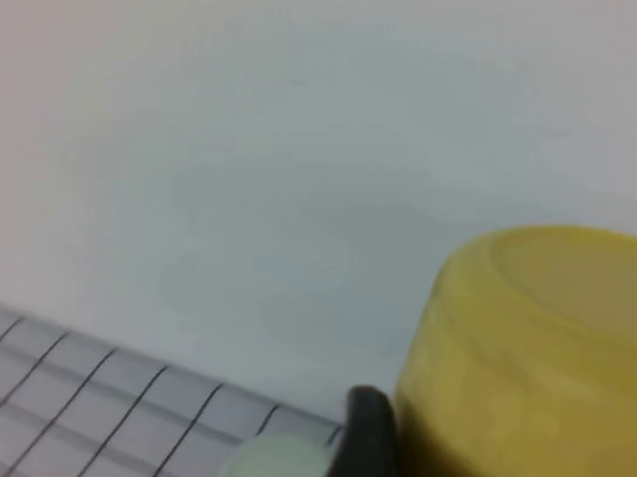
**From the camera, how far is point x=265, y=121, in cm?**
33.6

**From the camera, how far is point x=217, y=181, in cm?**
37.4

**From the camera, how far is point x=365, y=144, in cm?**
31.9

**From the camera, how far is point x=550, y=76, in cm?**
27.0

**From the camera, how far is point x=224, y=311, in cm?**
44.6

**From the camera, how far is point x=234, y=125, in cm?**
34.6

